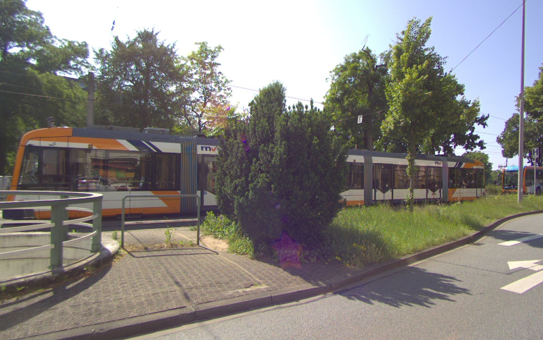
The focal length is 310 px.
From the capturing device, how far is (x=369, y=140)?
3370 cm

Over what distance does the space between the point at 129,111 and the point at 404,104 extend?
54.3 feet

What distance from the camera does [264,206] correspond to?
5760 millimetres

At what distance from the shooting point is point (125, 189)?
37.6ft

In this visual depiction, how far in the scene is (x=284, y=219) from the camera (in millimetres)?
5868

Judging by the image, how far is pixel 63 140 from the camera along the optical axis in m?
10.5

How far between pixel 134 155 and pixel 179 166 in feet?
8.47

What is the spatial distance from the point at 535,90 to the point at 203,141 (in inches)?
1022

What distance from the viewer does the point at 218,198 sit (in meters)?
8.58

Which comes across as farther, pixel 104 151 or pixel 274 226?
pixel 104 151

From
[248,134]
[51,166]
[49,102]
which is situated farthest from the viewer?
[49,102]

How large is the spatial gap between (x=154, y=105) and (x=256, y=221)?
1655 cm

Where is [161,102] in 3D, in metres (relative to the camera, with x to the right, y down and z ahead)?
(-7.48, -4.38, 21.01)

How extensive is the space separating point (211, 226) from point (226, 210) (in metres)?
0.63

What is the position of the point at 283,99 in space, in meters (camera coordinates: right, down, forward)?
(0.26, -1.50, 7.04)

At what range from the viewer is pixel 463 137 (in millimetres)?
52230

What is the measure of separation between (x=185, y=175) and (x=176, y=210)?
1.42m

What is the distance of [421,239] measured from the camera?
710 cm

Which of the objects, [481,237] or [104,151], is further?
[104,151]

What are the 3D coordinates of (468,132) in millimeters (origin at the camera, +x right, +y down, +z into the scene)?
(34722, -6343, 56427)

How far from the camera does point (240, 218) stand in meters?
6.11

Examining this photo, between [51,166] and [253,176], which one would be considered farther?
[51,166]

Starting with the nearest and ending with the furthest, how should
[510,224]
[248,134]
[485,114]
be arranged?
[248,134] → [510,224] → [485,114]
